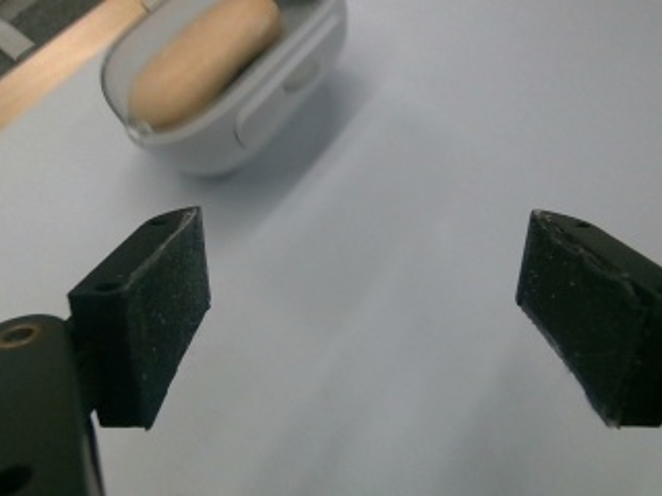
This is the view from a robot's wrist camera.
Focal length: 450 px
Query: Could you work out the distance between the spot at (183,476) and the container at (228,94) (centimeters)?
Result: 16.6 cm
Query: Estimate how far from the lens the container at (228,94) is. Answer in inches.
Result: 7.8 in
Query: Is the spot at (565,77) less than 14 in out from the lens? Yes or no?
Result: Yes
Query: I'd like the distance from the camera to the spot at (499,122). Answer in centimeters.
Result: 25.2 cm
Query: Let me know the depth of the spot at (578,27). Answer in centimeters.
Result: 27.8 cm
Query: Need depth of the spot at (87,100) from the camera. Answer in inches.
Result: 10.8 in
